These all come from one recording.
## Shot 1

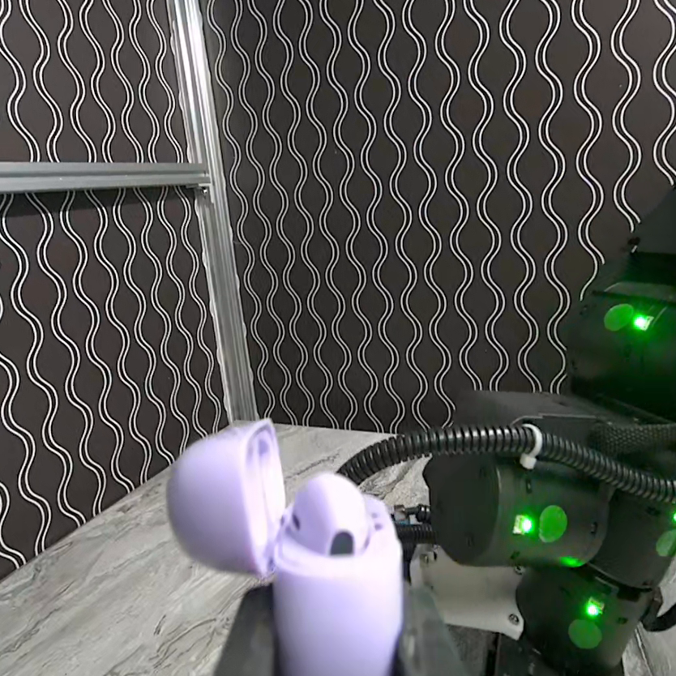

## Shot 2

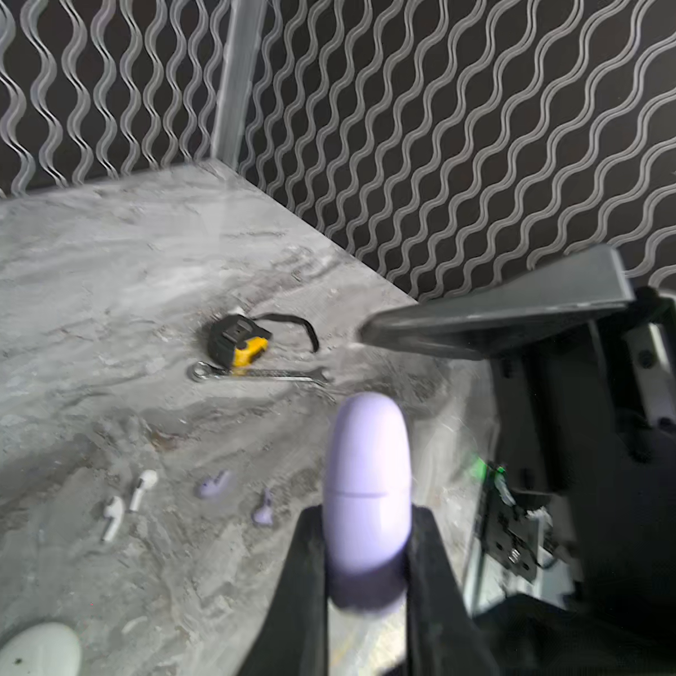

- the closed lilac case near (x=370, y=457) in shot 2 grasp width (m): 0.019
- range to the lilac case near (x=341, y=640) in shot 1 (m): 0.078
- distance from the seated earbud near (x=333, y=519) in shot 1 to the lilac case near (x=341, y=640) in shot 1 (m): 0.016
